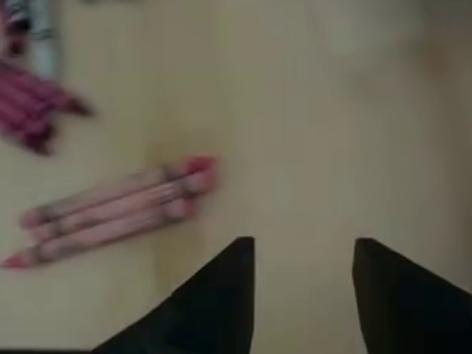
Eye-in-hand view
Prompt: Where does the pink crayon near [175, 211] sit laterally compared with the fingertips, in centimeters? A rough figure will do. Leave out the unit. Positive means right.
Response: -5

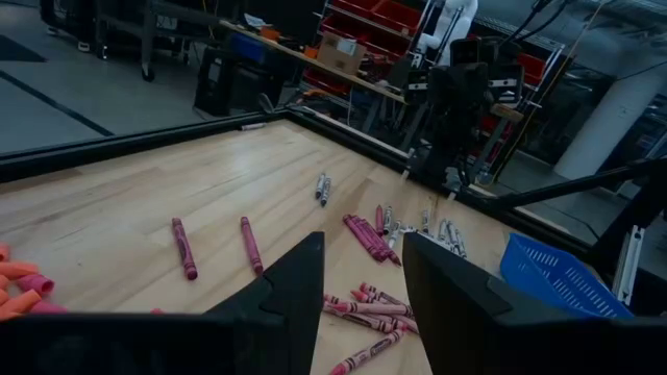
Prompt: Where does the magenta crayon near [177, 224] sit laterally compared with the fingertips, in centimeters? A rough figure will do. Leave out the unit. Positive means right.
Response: -17

